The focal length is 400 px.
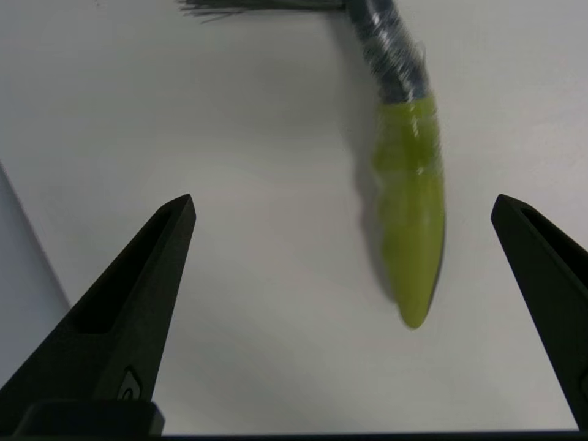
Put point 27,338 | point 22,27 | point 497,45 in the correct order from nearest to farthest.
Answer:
point 497,45 → point 22,27 → point 27,338

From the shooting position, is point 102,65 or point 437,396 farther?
point 437,396

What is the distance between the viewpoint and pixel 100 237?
225 mm

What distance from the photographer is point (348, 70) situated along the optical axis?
168 millimetres

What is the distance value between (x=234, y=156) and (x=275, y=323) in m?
0.100

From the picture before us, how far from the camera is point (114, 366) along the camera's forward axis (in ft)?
0.228

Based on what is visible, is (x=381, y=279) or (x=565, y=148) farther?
(x=381, y=279)

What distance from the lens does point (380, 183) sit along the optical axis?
0.535ft

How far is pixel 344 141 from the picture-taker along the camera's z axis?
18.0cm

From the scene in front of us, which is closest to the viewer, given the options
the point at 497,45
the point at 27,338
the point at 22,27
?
the point at 497,45

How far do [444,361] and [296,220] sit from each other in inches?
4.78

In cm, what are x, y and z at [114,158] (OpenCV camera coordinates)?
(-8.9, -3.1, 20.3)

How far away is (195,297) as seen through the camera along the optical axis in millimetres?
232

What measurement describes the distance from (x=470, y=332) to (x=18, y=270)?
0.260 meters

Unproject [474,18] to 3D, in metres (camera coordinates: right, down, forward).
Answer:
(0.072, -0.080, 0.153)

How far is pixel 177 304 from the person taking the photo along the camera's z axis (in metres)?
0.236

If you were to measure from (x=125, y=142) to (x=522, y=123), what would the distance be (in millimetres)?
184

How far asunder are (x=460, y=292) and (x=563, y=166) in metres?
0.078

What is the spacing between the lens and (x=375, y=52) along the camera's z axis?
0.444 ft

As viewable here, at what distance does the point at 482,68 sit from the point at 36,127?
8.30 inches

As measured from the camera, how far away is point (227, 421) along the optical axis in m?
0.272

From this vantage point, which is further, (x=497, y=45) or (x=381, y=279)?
(x=381, y=279)

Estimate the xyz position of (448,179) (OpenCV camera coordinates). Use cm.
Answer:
(7.2, -1.9, 18.0)
